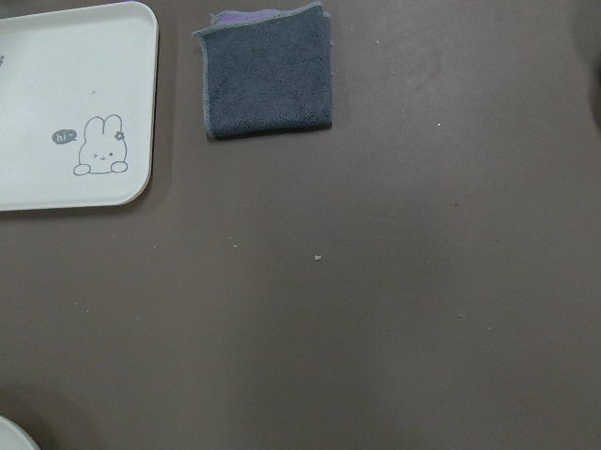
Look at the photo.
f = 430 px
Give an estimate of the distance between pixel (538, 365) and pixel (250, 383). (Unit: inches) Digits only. 9.2
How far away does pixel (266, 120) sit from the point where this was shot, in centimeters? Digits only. 40.8
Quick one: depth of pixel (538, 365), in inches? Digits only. 13.4
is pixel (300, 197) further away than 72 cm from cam No
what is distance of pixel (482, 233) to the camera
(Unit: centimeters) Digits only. 36.6
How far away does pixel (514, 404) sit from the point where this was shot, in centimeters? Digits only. 33.8
